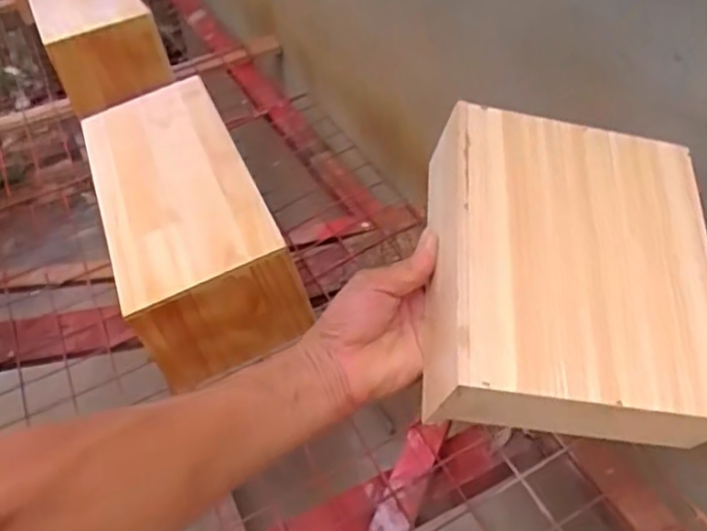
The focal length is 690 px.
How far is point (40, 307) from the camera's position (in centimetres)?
112.6

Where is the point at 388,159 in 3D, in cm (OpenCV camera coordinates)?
(5.4, -16.2, 106.3)

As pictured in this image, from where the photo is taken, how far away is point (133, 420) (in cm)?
39.9

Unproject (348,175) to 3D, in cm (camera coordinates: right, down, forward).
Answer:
(-0.7, -14.2, 109.8)

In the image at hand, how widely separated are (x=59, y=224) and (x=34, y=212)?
0.133 metres

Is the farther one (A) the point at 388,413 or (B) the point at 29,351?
(B) the point at 29,351

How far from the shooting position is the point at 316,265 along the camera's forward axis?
3.305ft

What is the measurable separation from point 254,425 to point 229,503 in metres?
0.370

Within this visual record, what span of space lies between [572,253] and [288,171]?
777 millimetres

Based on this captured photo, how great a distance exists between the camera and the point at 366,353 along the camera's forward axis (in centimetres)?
48.9

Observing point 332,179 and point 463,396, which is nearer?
point 463,396

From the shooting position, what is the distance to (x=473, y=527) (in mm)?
1301

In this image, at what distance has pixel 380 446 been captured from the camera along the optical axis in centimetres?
77.5

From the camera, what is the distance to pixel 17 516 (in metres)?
0.336

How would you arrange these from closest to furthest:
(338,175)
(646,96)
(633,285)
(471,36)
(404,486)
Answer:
(633,285) < (646,96) < (404,486) < (338,175) < (471,36)

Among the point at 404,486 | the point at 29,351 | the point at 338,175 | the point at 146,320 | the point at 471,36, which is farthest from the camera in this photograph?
the point at 471,36

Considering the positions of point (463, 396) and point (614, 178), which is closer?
point (463, 396)

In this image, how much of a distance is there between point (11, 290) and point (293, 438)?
0.838m

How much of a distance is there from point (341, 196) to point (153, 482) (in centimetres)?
74.1

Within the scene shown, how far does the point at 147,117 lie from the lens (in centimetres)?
112.5

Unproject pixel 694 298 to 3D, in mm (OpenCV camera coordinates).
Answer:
(231, 22, 464)

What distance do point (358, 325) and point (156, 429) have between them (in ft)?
0.513

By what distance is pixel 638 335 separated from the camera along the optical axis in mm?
443
